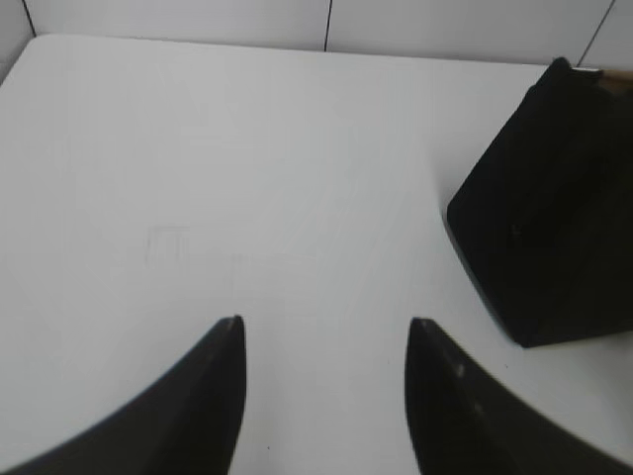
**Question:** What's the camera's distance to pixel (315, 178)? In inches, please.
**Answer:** Around 20.6 in

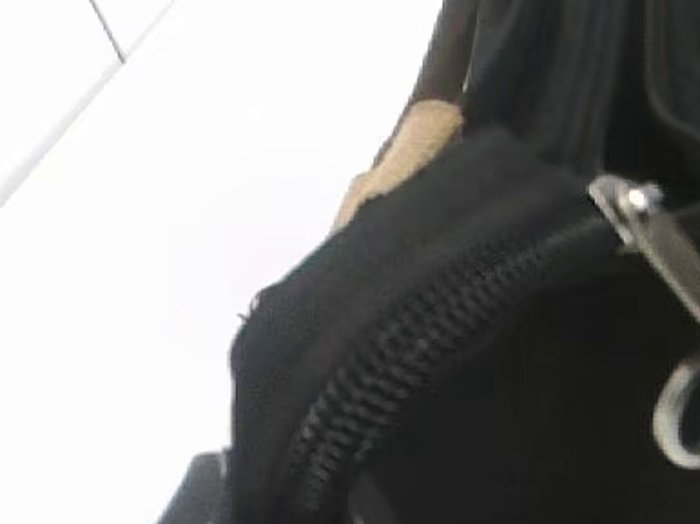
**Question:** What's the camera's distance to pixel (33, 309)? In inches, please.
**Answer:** Around 14.2 in

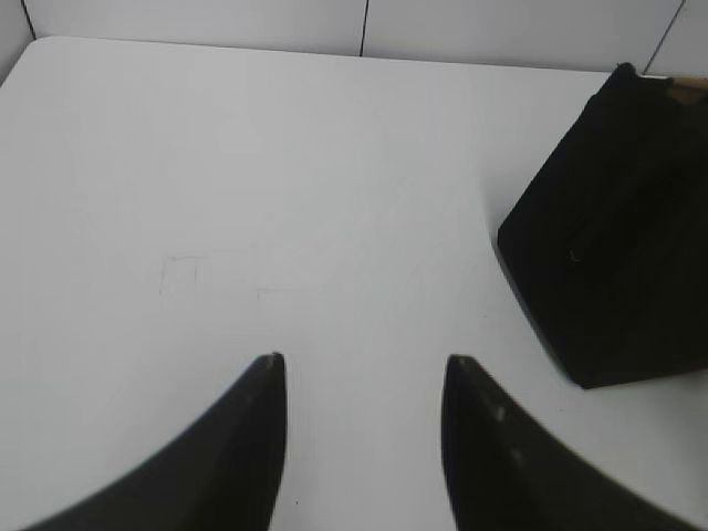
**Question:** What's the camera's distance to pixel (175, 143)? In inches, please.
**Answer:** Around 22.0 in

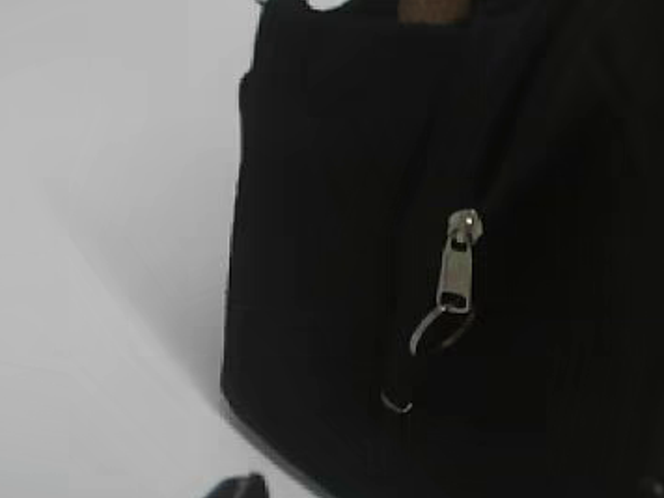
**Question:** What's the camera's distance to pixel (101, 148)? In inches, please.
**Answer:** Around 16.6 in

